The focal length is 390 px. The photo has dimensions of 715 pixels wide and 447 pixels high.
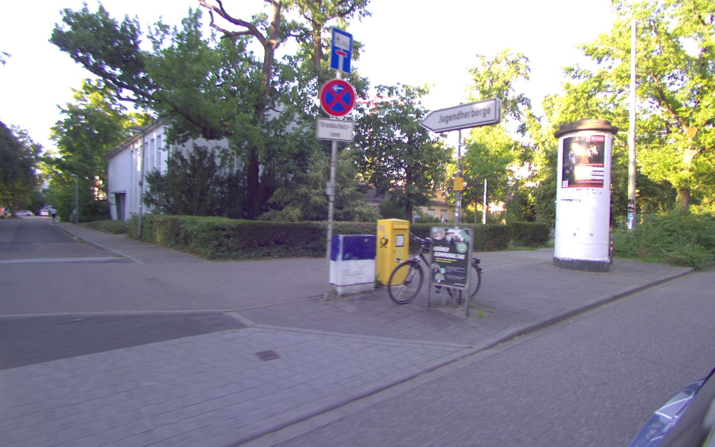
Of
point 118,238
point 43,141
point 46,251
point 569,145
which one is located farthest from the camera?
point 43,141

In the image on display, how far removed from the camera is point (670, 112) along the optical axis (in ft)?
67.5

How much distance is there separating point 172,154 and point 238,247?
1036cm

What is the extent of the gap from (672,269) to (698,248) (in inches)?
140

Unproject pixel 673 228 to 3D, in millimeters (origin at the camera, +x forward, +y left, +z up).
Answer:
(16863, -13708, -214)

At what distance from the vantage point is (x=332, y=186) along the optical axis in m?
17.1

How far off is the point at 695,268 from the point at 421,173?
14.9 metres

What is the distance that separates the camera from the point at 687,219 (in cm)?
1591

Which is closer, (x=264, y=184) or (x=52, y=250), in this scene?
(x=52, y=250)

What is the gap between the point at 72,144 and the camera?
1545 inches

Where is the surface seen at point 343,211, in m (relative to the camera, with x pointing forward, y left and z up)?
(17.21, 0.62, 0.52)

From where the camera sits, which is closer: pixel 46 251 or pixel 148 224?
pixel 46 251

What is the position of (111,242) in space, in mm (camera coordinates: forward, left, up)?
(16127, 10252, -745)

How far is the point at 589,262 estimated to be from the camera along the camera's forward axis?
36.3ft

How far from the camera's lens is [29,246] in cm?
1412

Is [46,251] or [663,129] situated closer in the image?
[46,251]

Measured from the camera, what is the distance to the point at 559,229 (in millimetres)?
11802

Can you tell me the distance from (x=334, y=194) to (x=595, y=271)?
10.6 m

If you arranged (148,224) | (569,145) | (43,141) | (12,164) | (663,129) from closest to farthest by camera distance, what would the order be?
1. (569,145)
2. (148,224)
3. (663,129)
4. (12,164)
5. (43,141)

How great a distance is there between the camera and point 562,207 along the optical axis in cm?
1166

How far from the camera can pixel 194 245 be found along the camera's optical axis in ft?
38.6

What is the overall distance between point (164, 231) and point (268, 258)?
5666 millimetres

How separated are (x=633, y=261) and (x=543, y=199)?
947 inches
